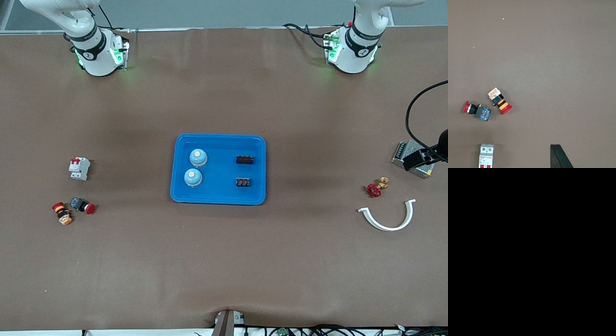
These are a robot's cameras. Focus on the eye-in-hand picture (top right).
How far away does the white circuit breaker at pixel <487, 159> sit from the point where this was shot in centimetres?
51.7
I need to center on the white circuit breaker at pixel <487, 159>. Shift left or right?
left
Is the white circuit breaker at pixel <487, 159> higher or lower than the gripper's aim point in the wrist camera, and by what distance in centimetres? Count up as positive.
-19.7
